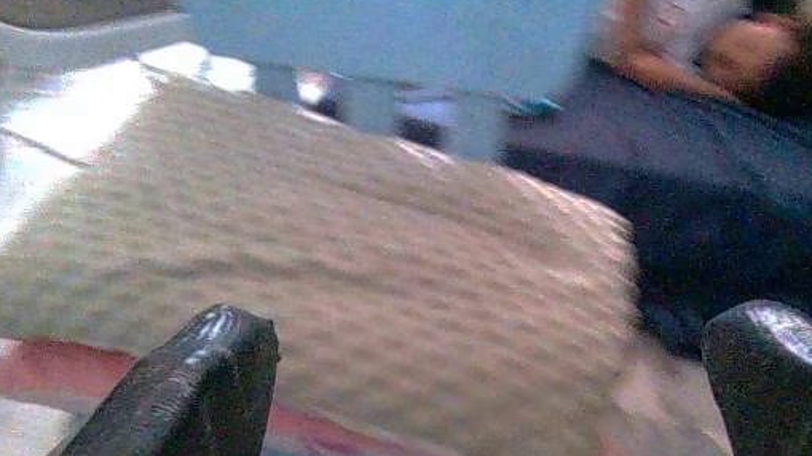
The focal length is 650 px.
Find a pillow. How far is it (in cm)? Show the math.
Position in the image: (447, 298)
Endpoints: (53, 198), (621, 349)
Span in the image = √((621 - 53)² + (349 - 198)²) = 588 px
Real span ≈ 40.2 cm
Depth = focal length × real span / span in the image = 650 × 40.2 / 588 = 44.4 cm
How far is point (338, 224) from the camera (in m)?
0.444
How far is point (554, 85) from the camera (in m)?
0.516
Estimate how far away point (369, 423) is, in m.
0.371
